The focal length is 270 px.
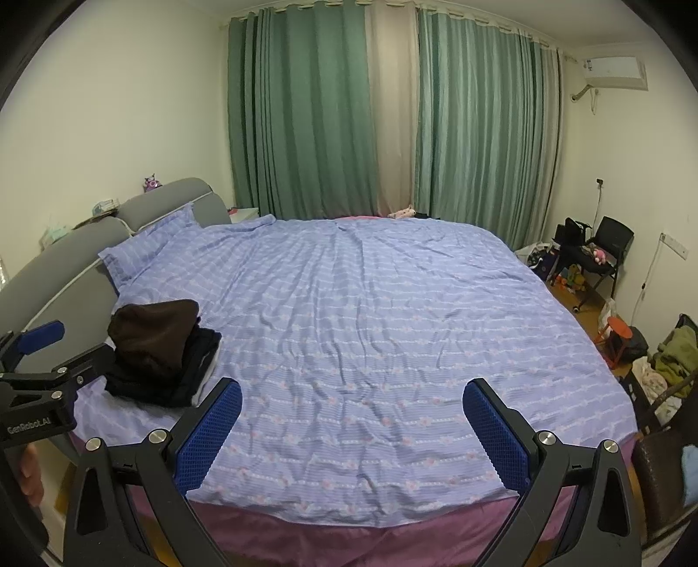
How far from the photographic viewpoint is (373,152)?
7.055 ft

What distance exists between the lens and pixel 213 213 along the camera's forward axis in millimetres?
1591

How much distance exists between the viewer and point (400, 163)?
2.204m

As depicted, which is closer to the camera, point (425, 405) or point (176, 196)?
point (425, 405)

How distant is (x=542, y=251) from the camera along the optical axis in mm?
2180

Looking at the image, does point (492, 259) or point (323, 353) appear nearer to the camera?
point (323, 353)

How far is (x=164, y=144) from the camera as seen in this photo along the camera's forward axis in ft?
4.390

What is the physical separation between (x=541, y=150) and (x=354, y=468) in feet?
10.041

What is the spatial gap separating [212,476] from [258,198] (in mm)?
2508

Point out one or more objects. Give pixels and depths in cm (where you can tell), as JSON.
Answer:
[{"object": "chair", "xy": [615, 234]}, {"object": "grey headboard", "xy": [65, 266]}, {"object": "red stool", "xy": [617, 331]}, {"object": "purple patterned sheet", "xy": [371, 327], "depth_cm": 78.4}, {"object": "pillow", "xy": [144, 248], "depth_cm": 94.5}]

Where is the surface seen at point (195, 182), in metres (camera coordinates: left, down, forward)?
(1.104, -0.813, 1.542)

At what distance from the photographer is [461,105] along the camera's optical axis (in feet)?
5.884

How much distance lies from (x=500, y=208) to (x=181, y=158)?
295.9cm

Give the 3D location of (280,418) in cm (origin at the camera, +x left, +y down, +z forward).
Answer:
(15.7, 26.5, 53.7)

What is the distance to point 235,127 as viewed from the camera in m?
2.017

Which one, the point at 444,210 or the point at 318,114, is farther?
the point at 444,210

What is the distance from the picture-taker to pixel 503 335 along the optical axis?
0.742 m

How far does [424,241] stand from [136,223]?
153.2 centimetres
